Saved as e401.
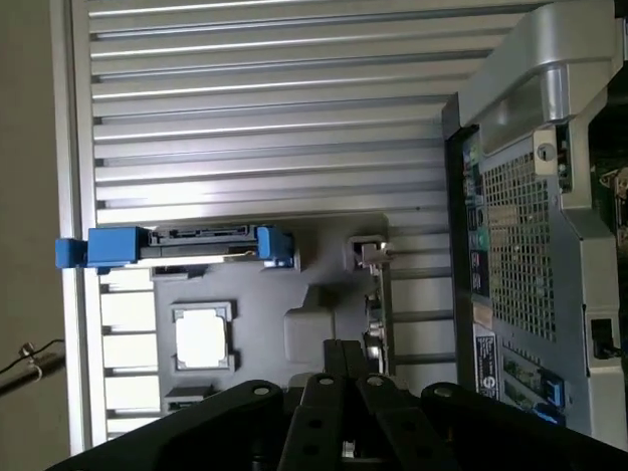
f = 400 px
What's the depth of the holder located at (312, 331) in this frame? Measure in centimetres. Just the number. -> 22.0
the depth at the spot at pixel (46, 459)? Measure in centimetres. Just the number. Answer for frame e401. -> 120.5
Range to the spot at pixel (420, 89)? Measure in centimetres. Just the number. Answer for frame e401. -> 36.6
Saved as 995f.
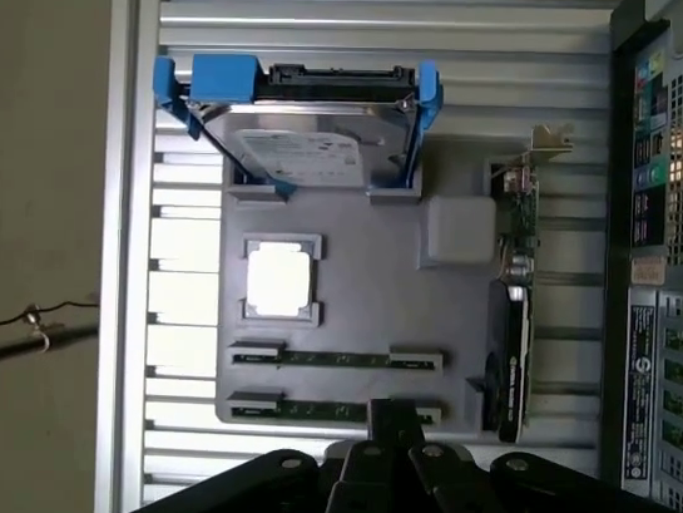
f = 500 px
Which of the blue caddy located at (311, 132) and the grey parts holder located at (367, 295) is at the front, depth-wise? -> blue caddy
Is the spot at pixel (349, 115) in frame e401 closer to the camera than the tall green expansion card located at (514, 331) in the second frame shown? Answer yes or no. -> No
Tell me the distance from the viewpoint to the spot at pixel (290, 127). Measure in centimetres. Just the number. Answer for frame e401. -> 37.1
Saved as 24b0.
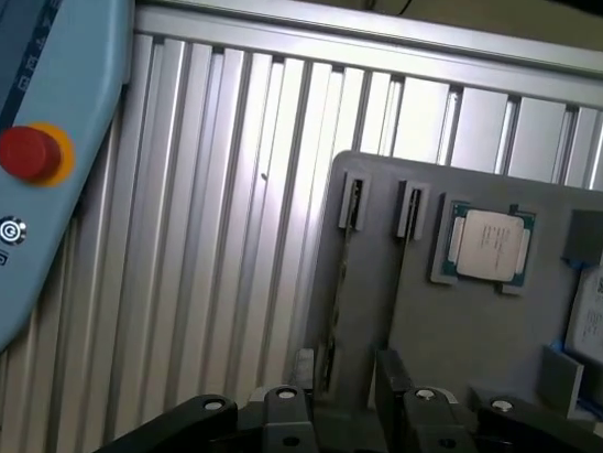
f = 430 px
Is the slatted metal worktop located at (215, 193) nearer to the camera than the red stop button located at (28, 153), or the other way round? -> red stop button
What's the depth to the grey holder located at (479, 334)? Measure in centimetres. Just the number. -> 28.5
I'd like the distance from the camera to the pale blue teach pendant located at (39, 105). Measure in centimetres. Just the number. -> 25.5
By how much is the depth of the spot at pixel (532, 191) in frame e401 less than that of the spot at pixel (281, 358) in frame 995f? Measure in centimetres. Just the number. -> 10.4
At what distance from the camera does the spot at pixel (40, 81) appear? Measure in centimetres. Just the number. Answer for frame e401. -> 121.5
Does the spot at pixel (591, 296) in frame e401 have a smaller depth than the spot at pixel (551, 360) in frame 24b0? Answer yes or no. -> Yes
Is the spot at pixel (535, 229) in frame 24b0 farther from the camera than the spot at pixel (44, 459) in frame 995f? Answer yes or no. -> No
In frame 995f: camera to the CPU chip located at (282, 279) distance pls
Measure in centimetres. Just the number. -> 34.1
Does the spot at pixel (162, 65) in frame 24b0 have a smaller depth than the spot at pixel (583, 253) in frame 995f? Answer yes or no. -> Yes
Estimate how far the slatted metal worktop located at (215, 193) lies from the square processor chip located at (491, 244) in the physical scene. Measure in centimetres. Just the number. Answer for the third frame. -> 18.3
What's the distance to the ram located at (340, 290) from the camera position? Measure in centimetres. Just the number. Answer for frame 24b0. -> 27.9
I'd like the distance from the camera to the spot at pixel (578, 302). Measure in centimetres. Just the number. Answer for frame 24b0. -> 27.2
